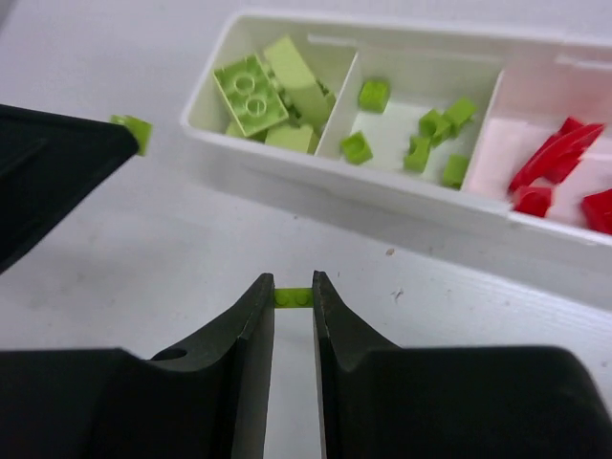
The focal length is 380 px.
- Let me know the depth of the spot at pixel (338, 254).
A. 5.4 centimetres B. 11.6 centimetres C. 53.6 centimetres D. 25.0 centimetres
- D.
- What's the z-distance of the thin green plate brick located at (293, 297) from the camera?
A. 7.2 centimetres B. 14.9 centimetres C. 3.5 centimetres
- B.
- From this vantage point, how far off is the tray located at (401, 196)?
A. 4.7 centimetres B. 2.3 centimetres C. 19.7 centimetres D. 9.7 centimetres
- C.
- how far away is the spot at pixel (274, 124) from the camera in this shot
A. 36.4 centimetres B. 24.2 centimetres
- B.
